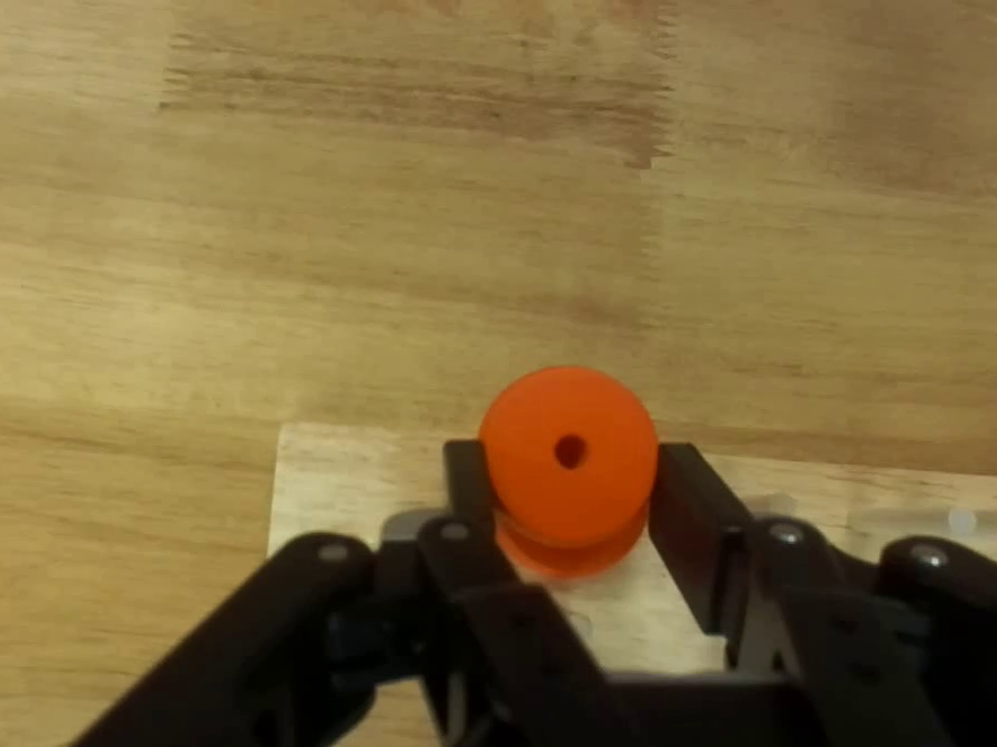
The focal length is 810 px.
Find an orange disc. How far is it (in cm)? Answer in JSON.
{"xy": [568, 439], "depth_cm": 16.3}
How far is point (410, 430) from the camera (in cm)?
20.3
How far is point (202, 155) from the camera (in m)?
0.210
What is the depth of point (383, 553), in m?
0.128
